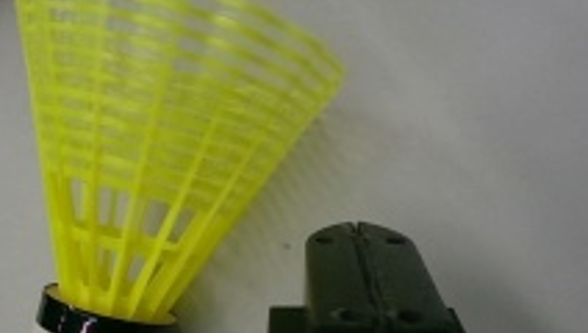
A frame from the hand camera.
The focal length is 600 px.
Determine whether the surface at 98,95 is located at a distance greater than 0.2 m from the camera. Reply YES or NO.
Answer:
NO
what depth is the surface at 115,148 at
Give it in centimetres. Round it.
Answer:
~11 cm
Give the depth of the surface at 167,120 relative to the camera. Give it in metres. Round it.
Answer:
~0.11 m
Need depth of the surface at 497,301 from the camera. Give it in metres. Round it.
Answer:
~0.11 m
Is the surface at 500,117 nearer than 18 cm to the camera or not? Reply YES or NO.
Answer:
YES
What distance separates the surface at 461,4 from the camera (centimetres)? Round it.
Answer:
~15 cm
